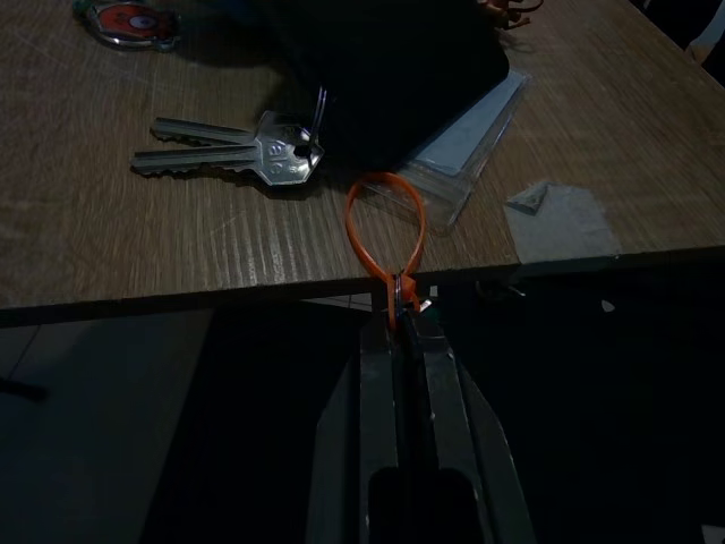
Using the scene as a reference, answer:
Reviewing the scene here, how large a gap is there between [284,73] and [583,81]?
5.63 inches

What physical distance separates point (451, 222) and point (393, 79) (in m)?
0.057

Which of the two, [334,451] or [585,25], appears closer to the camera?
[334,451]

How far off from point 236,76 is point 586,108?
15.2cm

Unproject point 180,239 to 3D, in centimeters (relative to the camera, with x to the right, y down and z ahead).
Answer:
(-5.1, -1.0, 12.7)

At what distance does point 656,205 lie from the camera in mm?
168

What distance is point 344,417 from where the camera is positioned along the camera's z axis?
7.6cm

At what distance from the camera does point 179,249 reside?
0.125 m

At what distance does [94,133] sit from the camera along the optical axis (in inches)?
5.74

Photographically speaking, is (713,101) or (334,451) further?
(713,101)

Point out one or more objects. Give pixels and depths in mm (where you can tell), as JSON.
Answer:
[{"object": "clear plastic sleeve", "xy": [471, 130]}, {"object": "dark wallet", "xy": [385, 68], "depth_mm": 158}]

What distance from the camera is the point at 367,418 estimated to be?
0.240 ft

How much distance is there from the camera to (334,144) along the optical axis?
148 millimetres

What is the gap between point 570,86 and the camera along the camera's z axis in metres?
0.211

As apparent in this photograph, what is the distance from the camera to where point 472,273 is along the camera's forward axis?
0.139 meters

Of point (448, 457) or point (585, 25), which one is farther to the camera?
point (585, 25)

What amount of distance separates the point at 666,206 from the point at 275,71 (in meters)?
0.159

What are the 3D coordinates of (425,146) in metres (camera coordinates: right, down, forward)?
(0.023, -0.047, 0.163)
